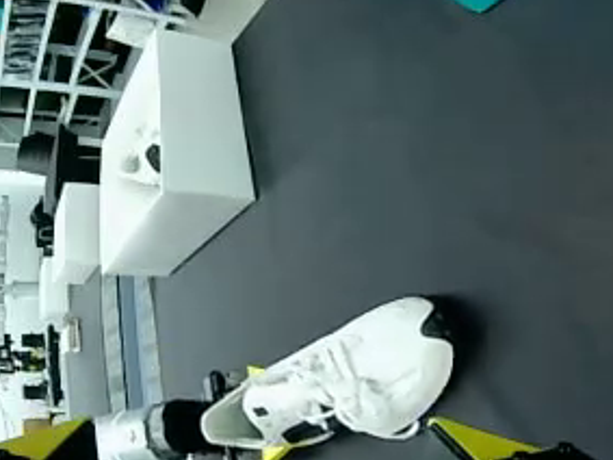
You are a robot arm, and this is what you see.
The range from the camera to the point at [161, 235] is 69 centimeters.
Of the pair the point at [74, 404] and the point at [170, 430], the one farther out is the point at [74, 404].
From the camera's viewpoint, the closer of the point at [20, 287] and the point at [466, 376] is the point at [466, 376].
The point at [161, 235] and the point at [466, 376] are 51 centimeters apart.
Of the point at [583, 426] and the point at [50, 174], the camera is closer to the point at [583, 426].
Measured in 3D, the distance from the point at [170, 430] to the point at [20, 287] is 369 centimeters.
